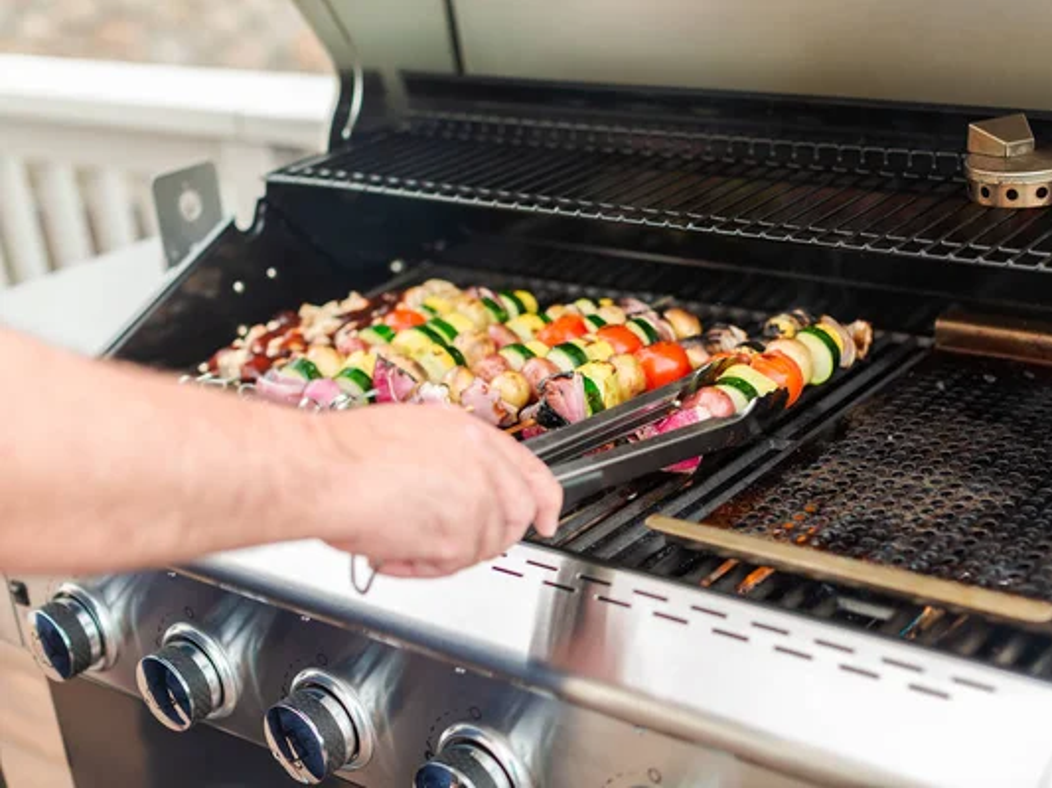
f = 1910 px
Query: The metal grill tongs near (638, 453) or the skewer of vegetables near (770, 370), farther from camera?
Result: The skewer of vegetables is the farther one.
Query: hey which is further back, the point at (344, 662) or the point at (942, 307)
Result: The point at (942, 307) is the more distant one.
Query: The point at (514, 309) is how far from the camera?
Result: Estimated at 1.56 m.
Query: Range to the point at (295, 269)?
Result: Estimated at 1.59 m.
